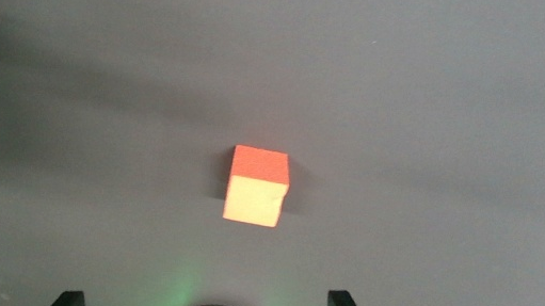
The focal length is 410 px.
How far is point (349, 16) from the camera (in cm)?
38.9
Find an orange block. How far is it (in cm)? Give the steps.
Position in the image: (259, 174)
Edges: (251, 223), (265, 149)
Apparent span = √((265 - 251)² + (223 - 149)²) = 75 px
Physical span ≈ 8.5 cm
Distance = focal length × physical span / apparent span = 410 × 8.5 / 75 = 46.5 cm
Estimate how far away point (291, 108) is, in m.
0.45
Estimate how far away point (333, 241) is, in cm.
54.7
